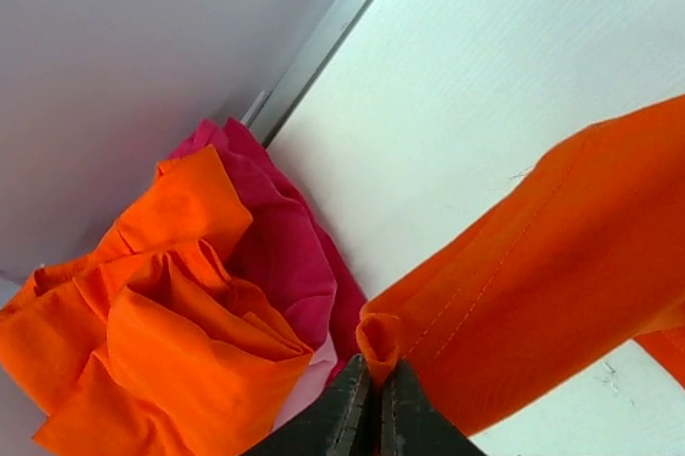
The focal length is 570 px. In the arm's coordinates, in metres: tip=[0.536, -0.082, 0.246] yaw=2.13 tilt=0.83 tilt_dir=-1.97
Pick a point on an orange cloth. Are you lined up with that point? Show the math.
Orange cloth: pixel (156, 358)
Going straight down, the gripper lands at: (420, 346)
Error right in the picture ≈ -0.231 m
Error up in the picture ≈ -0.066 m
Picture right, in the arm's axes = (cos(yaw), sin(yaw)) = (cos(2.13), sin(2.13)) = (-0.531, 0.848)
Picture up, in the arm's axes = (-sin(yaw), cos(yaw)) = (-0.848, -0.531)
Move = error right × picture right + error up × picture up = -0.231 × (-0.531, 0.848) + (-0.066) × (-0.848, -0.531) = (0.179, -0.161) m
New position = tip + move = (0.536, -0.082) + (0.179, -0.161) = (0.715, -0.243) m
Distance to move = √(0.179² + (-0.161)²) = 0.241 m
Lined up (within 0.02 m)? 0.241 ≥ 0.02, so no
